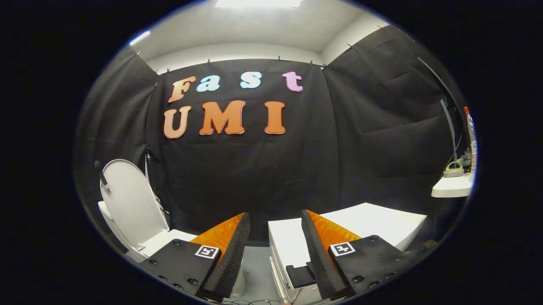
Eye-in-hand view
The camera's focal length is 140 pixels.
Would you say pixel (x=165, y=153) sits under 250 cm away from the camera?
Yes
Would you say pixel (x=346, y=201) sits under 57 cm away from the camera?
No
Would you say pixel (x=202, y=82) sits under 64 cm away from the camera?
No
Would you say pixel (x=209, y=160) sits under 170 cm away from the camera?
Yes
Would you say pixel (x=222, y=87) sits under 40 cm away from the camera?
No
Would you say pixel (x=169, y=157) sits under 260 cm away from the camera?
Yes
